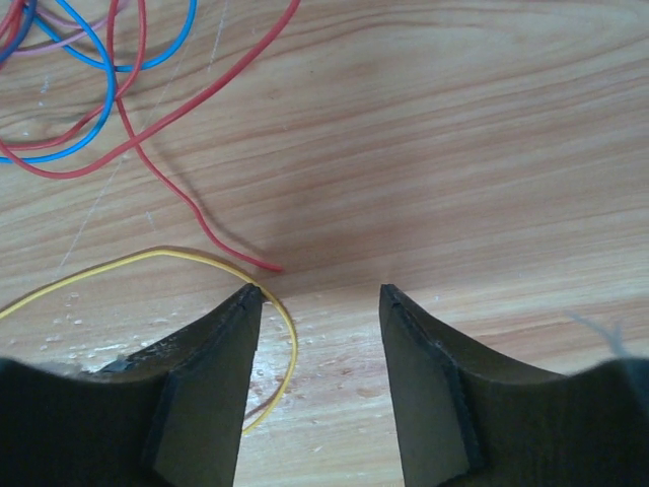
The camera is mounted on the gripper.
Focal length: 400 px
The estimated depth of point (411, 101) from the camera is 13.8 centimeters.
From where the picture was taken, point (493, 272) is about 15.5 centimeters away.
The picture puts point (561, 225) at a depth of 15.1 centimeters.
